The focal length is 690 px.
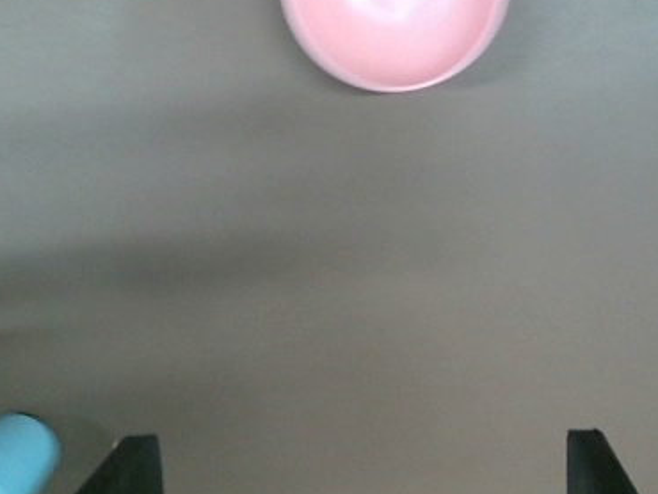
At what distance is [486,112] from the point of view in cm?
46.2

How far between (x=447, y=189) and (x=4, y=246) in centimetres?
33.3

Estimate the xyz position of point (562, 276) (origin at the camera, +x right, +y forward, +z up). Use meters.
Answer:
(0.169, 0.486, -0.021)

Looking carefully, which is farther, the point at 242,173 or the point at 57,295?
the point at 57,295

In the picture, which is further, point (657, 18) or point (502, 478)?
point (502, 478)

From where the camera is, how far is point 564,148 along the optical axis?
1.510 ft

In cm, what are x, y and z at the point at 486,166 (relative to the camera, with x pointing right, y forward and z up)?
(11.1, 47.2, 5.7)

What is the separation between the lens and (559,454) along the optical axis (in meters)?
0.524

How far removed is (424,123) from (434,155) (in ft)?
0.078

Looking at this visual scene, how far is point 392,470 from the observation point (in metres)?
0.549

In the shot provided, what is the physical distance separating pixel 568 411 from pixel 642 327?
85mm

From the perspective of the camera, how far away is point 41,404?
0.579 meters

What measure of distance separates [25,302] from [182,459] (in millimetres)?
170

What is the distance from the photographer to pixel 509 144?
466 mm

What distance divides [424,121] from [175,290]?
0.736 ft

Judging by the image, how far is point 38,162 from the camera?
0.523m

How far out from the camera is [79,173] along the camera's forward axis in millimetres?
521

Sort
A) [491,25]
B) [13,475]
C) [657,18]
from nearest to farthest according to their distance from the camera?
1. [491,25]
2. [657,18]
3. [13,475]

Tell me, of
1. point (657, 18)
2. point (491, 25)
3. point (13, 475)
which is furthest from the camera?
point (13, 475)

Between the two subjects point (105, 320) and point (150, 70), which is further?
point (105, 320)

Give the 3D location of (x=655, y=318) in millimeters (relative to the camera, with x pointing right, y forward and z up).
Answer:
(238, 483, -53)

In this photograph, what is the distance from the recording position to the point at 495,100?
18.06 inches

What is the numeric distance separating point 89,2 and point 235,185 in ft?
0.526
